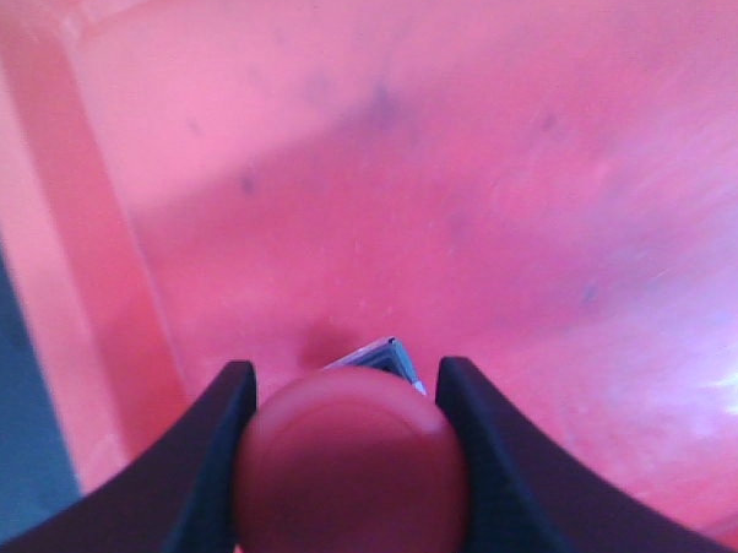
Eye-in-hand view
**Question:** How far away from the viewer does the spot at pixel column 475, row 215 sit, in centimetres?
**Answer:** 19.0 centimetres, roughly.

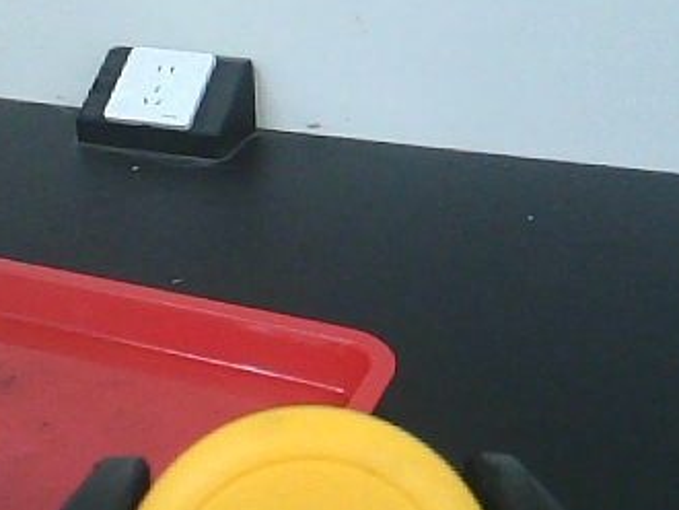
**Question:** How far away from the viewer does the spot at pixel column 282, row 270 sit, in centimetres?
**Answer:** 73.0 centimetres, roughly.

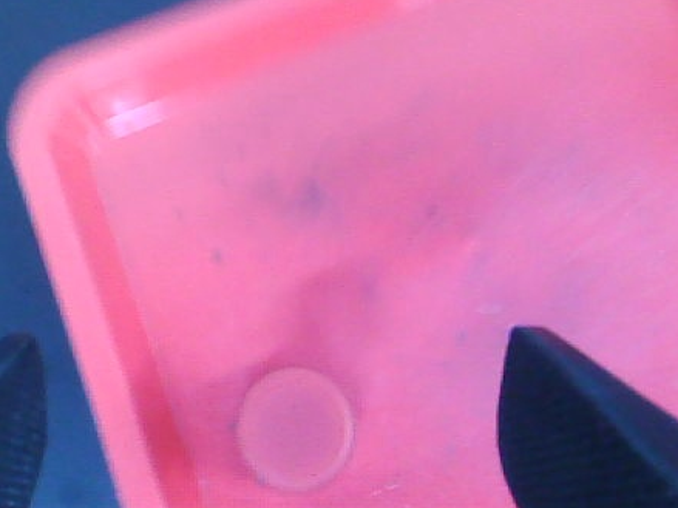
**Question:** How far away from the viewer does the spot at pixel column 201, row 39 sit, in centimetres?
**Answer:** 31.5 centimetres, roughly.

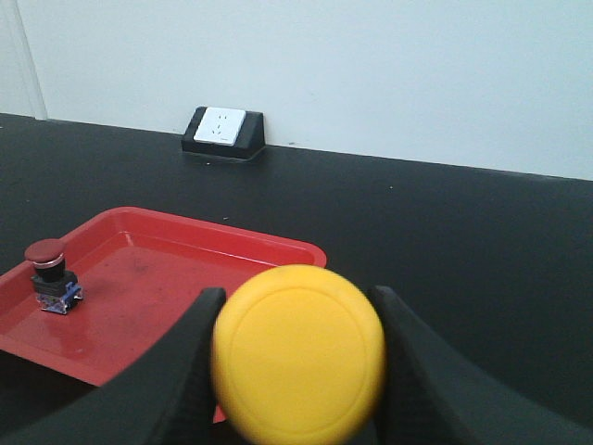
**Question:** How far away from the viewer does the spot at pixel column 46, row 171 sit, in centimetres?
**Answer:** 85.0 centimetres, roughly.

